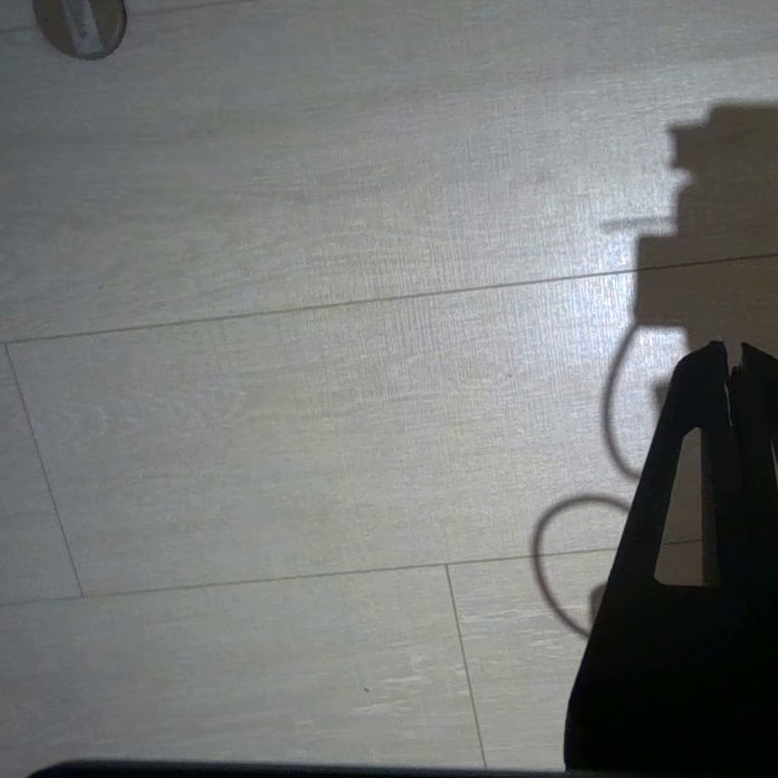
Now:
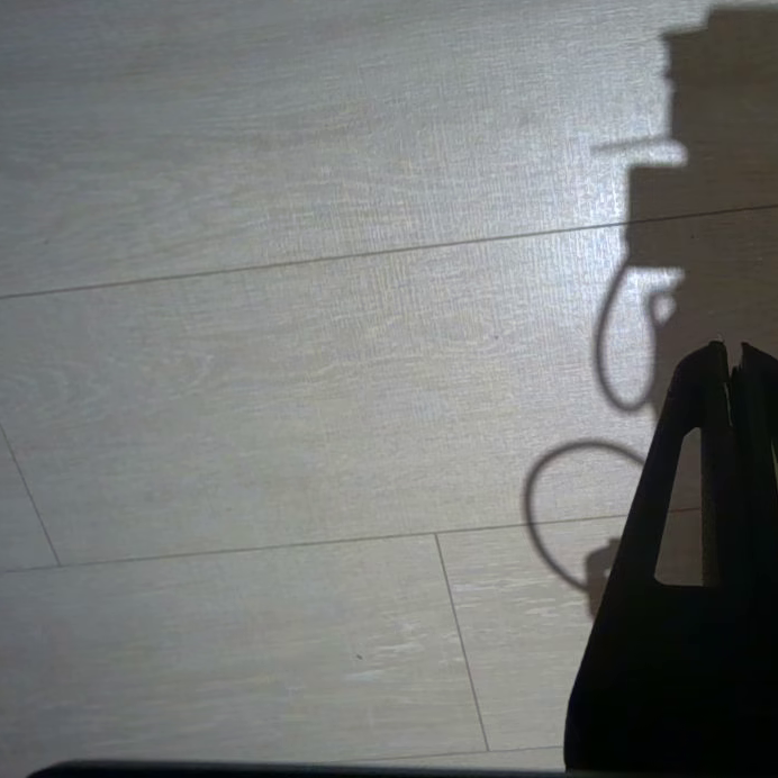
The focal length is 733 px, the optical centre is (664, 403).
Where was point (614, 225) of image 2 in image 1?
[621, 272]
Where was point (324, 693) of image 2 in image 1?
[330, 727]
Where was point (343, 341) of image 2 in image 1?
[367, 378]
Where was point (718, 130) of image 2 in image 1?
[716, 188]
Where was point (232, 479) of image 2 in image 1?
[254, 511]
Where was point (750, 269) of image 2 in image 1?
[745, 313]
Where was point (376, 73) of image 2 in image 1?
[409, 137]
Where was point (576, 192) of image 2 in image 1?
[586, 243]
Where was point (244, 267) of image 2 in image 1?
[279, 309]
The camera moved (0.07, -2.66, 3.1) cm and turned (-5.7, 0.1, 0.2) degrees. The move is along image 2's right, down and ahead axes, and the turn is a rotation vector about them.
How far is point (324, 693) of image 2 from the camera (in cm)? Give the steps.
Same point in image 1: (330, 727)
Lens distortion: small
With the camera's turn undone = (330, 727) rotated by (5.7, -0.1, -0.2) degrees = (342, 645)
Shift in y = 645 - 693 = -48 px
Pixels from centre = 645 - 403 = 242 px
Depth = (focal length * move down - pixels from centre * move ahead) / shift = (733 * (-2.66) - 242 * 3.1) / (-48) = (-1949.78 - 750.2) / (-48) = -2699.98 / (-48) = 56.2 cm
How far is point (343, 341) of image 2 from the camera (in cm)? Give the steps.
Same point in image 1: (367, 378)
Lens distortion: small
With the camera's turn undone = (367, 378) rotated by (5.7, -0.1, -0.2) degrees = (363, 306)
Shift in y = 306 - 341 = -35 px
Pixels from centre = 306 - 403 = -97 px
Depth = (focal length * move down - pixels from centre * move ahead) / shift = (733 * (-2.66) - (-97) * 3.1) / (-35) = (-1949.78 - (-300.7)) / (-35) = -1649.08 / (-35) = 47.1 cm
